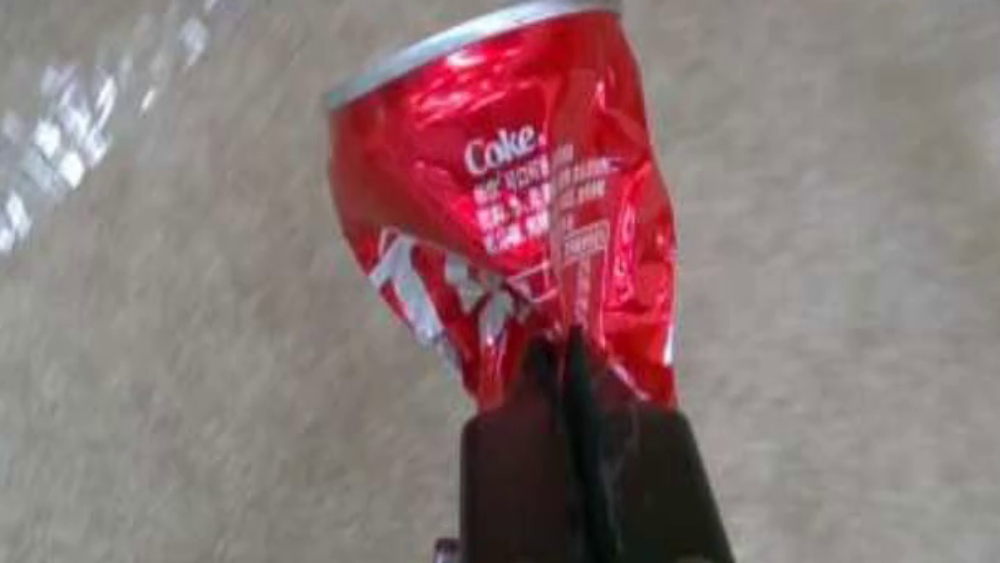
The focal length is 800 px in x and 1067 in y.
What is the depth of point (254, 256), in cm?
30.6
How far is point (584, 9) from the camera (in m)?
0.13
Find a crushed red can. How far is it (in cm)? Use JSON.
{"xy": [500, 194], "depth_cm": 12.5}
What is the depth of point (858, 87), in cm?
37.6
